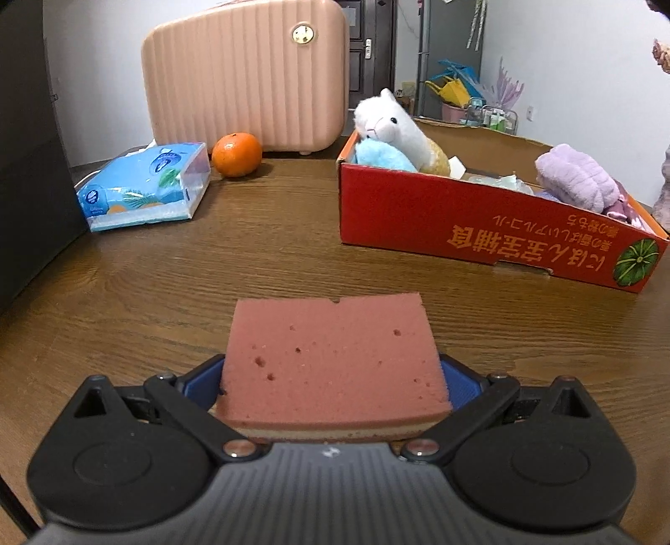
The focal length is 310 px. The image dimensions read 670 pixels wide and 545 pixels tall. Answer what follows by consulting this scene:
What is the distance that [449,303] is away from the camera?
0.208 meters

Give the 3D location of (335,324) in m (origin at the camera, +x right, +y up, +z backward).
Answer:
(0.001, -0.021, -0.149)

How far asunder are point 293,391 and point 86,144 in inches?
165.96

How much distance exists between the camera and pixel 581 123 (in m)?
0.883

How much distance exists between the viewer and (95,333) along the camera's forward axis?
0.182 meters

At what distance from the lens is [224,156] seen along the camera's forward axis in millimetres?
343

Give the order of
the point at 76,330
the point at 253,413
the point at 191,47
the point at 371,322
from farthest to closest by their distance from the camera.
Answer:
1. the point at 191,47
2. the point at 76,330
3. the point at 371,322
4. the point at 253,413

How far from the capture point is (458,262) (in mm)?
242

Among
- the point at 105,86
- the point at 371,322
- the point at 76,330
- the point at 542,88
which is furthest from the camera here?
the point at 105,86

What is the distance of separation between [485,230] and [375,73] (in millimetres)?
4614

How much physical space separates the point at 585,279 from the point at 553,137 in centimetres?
142.9

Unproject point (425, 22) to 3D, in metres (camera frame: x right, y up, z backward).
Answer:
(0.807, 2.250, -1.951)

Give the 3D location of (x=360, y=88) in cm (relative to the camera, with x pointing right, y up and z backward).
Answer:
(40.6, 278.5, -393.7)

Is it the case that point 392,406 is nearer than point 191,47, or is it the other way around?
point 392,406

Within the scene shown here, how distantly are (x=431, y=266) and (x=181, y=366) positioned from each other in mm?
192

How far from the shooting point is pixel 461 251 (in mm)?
235

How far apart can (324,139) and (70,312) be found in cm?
36.3

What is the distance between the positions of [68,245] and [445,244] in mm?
405

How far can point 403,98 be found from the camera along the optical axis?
356.7cm

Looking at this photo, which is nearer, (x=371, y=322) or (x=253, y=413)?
(x=253, y=413)

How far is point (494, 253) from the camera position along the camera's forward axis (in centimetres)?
22.9

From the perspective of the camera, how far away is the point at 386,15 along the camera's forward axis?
3.123 meters

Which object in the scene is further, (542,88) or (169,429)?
(542,88)
